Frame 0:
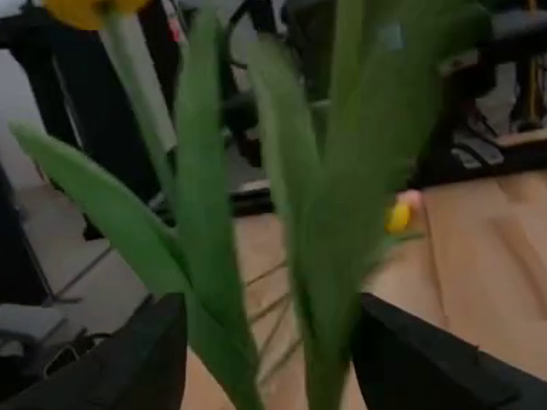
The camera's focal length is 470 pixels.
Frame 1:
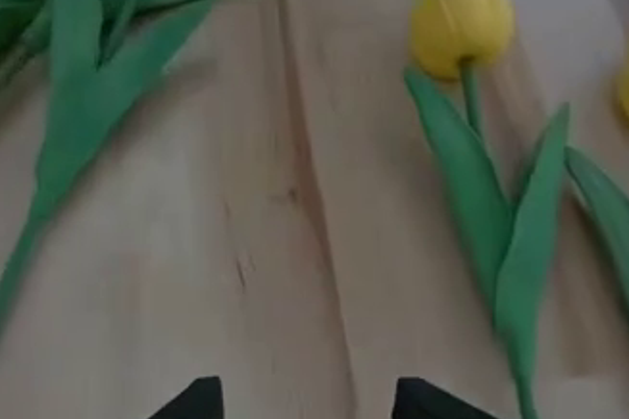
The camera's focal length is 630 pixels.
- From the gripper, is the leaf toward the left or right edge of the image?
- right
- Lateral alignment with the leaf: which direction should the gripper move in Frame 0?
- left
